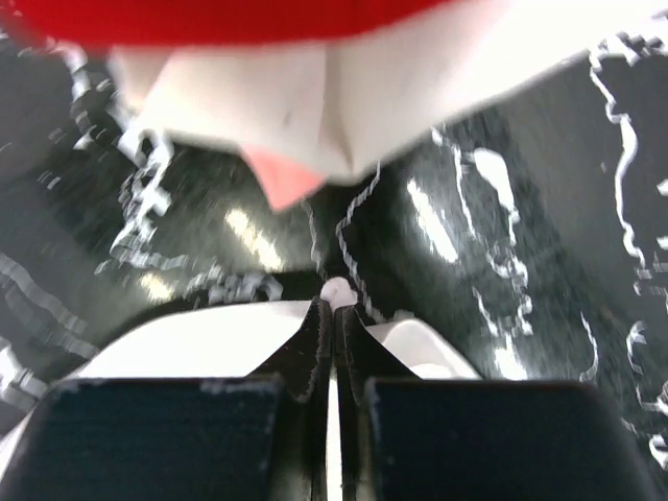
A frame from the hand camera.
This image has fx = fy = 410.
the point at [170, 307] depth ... 0.177 m
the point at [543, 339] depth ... 0.179 m
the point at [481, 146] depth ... 0.142 m
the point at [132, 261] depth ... 0.168 m
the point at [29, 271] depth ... 0.172 m
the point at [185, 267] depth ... 0.168 m
